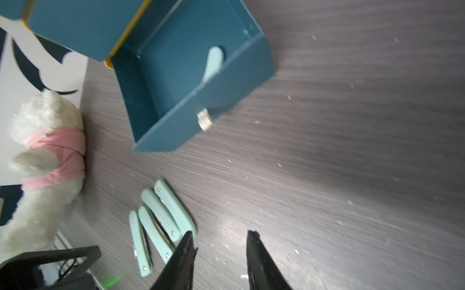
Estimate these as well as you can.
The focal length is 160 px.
Q1. Figure out whether the drawer @ (158, 61) lies left or right of the hand.
A1. left

Q2. How far off is the drawer @ (158, 61) from whoever took this picture? Use centimetres. Just the number.
A2. 27.7

Q3. What's the vertical misalignment between the gripper heading and the drawer @ (158, 61), seen in the wrist cam? Use centimetres. Just the number. Positive means down.
A3. -8.4

